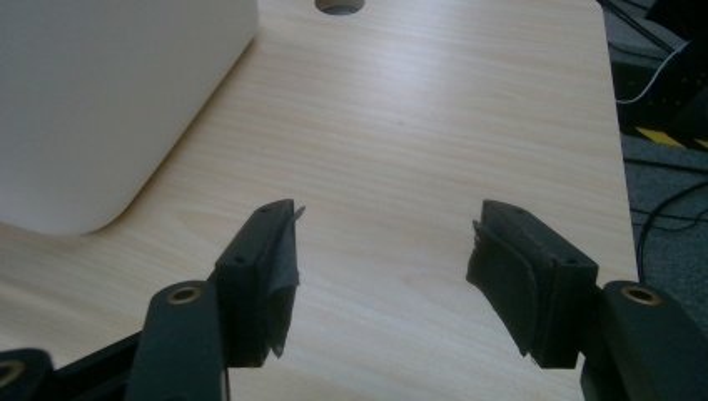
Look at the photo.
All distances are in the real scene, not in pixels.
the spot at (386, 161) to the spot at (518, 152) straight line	3.6in
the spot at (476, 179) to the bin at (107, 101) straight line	8.5in
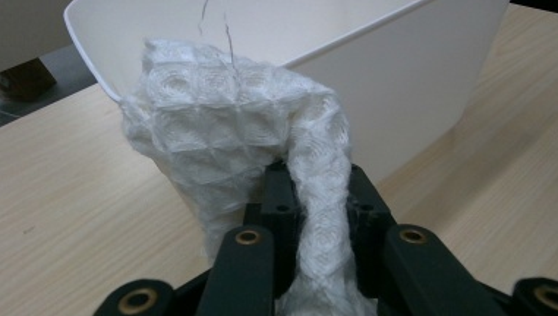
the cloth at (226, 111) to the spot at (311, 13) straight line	11.3in
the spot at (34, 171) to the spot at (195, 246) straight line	8.5in
